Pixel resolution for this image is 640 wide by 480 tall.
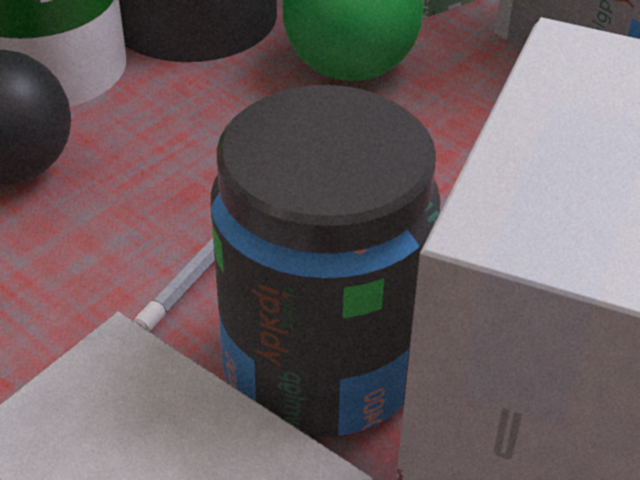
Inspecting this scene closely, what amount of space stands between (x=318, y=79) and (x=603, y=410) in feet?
1.065

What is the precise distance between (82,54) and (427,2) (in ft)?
0.595

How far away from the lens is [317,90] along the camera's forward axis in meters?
0.350

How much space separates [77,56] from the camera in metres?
0.498

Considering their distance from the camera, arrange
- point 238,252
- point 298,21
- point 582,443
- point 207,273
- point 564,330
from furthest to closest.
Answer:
point 298,21 → point 207,273 → point 238,252 → point 582,443 → point 564,330

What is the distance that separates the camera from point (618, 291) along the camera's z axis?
21.7 cm

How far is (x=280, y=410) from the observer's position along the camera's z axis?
36.5cm

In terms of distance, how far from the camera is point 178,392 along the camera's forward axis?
359 millimetres

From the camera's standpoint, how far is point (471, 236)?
0.747 feet

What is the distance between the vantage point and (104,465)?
338 mm

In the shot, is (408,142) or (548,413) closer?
(548,413)

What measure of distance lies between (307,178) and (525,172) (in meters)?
0.090

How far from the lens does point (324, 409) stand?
36.0 cm

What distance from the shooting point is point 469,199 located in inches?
9.30

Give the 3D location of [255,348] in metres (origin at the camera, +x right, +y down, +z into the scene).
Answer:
(-0.021, 0.035, 0.350)

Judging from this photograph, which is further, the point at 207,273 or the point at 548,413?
the point at 207,273

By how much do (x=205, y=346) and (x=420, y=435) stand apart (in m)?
0.157

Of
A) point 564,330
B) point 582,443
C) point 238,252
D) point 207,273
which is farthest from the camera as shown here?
point 207,273

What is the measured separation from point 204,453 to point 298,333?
0.049m

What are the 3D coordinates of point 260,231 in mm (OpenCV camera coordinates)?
(-17, -2, 316)

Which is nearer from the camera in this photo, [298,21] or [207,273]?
[207,273]

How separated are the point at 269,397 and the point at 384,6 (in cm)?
20.3

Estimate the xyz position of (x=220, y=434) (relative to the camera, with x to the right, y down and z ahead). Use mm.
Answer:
(-32, 62, 347)
